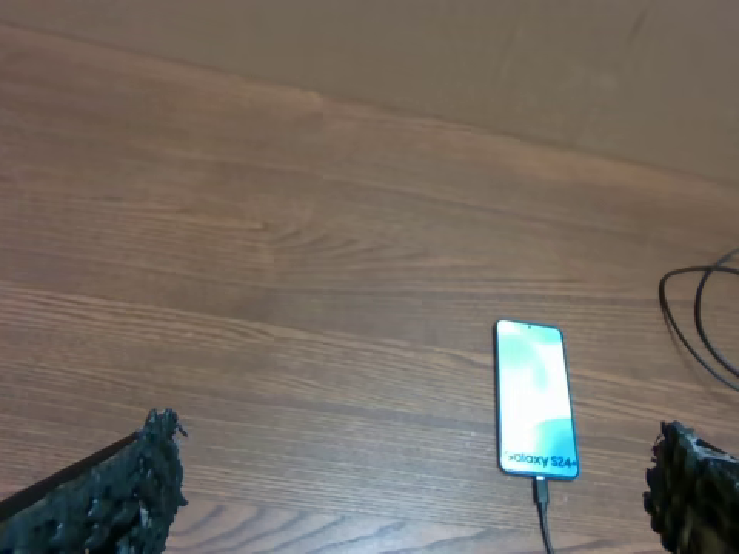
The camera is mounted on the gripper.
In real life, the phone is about 15.4 cm long.
